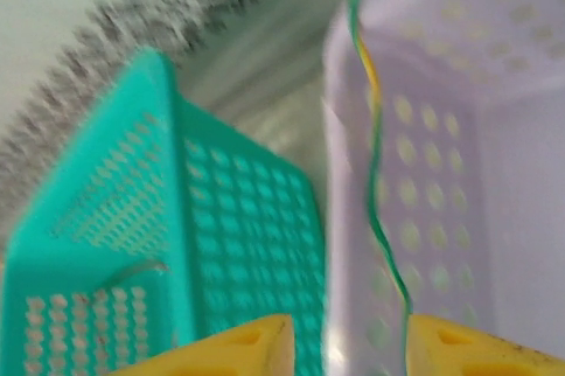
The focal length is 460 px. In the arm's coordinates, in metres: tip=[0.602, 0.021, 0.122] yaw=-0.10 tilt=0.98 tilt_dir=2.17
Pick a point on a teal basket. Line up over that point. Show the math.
Teal basket: at (128, 272)
Going straight down, the gripper lands at: (548, 308)
Error right in the image: about -0.314 m
Error up in the image: about 0.014 m
Image right, in the arm's axes = (cos(yaw), sin(yaw)) = (cos(-0.10), sin(-0.10)) = (0.995, -0.100)
Image up, in the arm's axes = (-sin(yaw), cos(yaw)) = (0.100, 0.995)
Move = error right * image right + error up * image up = -0.314 * (0.995, -0.100) + 0.014 * (0.100, 0.995) = (-0.311, 0.045) m
New position = tip + move = (0.602, 0.021) + (-0.311, 0.045) = (0.291, 0.066) m
Distance to move = sqrt((-0.311)^2 + 0.045^2) = 0.314 m
Lined up to begin with (within 0.02 m)? 0.314 >= 0.02, so no
